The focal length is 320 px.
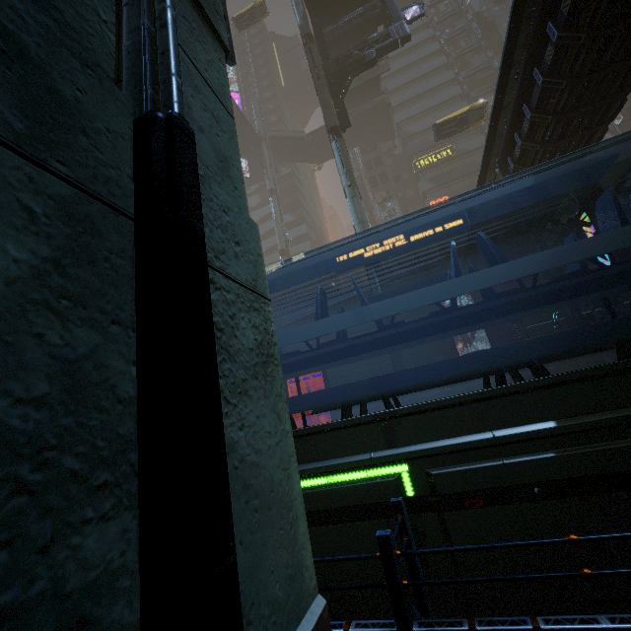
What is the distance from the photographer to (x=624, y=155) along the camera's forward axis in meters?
36.3

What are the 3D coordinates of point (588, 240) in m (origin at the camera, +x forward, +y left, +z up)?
(3.70, -3.19, 0.88)

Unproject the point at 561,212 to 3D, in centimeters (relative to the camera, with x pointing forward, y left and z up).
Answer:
(3538, -2758, 1155)

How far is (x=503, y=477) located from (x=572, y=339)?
5.55 ft

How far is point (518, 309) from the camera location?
4465mm

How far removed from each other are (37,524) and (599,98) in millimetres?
15781

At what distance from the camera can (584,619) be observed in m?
1.87

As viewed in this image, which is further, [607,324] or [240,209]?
[607,324]

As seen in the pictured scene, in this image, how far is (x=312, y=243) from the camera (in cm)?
5012

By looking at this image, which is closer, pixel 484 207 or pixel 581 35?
pixel 484 207

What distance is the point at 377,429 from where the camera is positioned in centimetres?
379

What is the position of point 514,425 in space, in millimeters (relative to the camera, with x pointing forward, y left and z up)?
(3338, -2102, -1163)

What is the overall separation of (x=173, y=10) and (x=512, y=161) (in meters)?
15.6

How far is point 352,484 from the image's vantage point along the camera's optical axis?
3.72 m

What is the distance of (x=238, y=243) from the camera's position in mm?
2045

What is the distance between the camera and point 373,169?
45844 mm

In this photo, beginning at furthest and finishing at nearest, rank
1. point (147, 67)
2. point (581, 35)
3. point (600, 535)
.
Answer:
point (581, 35) → point (600, 535) → point (147, 67)

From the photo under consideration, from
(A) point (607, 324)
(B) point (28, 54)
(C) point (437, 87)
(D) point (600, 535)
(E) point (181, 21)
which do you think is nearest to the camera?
(B) point (28, 54)

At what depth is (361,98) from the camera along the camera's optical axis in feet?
127

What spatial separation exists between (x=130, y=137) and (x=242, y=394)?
1262mm

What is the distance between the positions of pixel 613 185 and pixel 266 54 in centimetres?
6098

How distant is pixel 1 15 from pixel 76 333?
101 cm

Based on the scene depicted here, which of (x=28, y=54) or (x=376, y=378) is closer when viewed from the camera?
(x=28, y=54)
